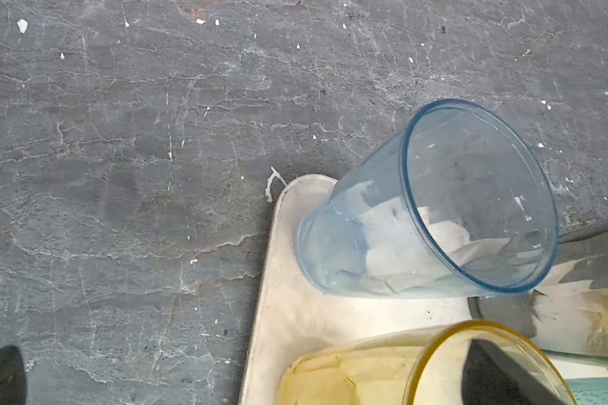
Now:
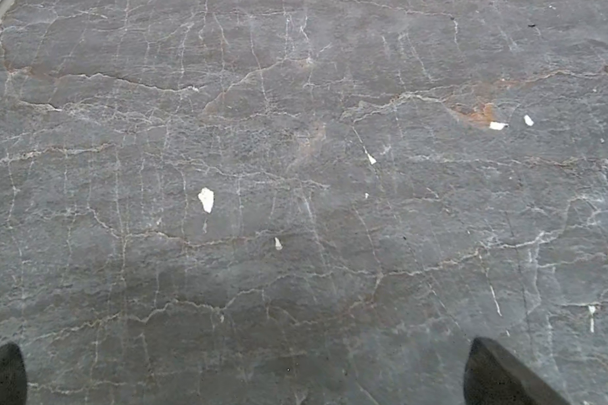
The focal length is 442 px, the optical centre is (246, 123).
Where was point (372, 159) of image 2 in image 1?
[127, 24]
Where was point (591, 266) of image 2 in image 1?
[216, 91]
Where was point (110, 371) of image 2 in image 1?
out of view
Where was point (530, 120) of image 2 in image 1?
[217, 22]
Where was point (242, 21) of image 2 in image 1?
out of view
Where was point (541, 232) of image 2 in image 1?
[200, 74]
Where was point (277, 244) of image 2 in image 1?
[62, 56]
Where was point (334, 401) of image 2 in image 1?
[76, 126]
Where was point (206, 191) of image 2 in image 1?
[23, 21]
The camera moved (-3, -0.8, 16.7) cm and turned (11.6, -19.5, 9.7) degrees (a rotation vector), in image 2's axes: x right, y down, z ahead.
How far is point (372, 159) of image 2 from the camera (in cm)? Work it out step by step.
Same point in image 1: (127, 24)
Lens distortion: small, but non-square pixels can throw off triangulation
Estimated depth ≈ 18.8 cm
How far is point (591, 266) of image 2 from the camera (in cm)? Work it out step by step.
Same point in image 1: (216, 91)
Lens distortion: small, but non-square pixels can throw off triangulation
Estimated depth ≈ 15.8 cm
